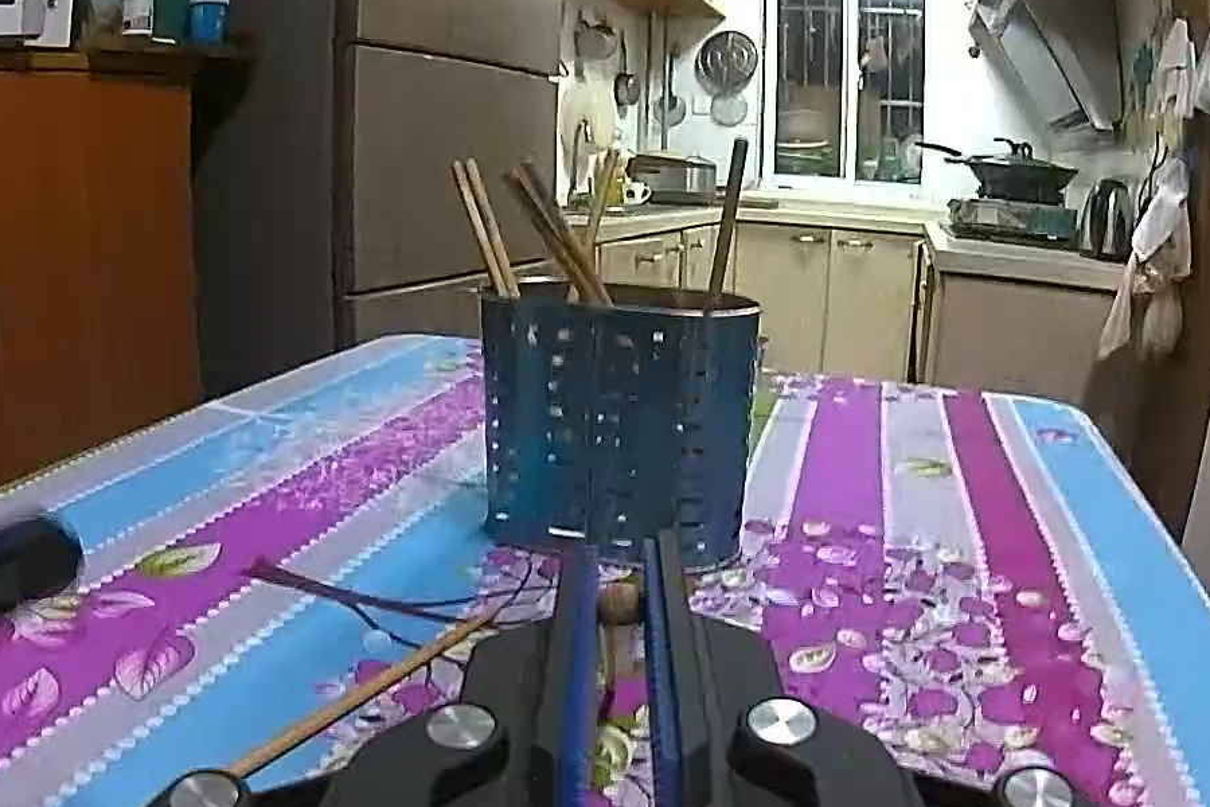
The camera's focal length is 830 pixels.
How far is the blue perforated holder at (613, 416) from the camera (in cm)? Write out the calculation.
Actual span ≈ 13.9 cm
Opposite edges: (486, 410), (747, 434)
Apparent span = √((747 - 486)² + (434 - 410)²) = 262 px
Distance = focal length · actual span / apparent span = 830 · 13.9 / 262 = 44.0 cm
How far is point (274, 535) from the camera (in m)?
0.446
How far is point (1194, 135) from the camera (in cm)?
126.4
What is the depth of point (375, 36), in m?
1.040
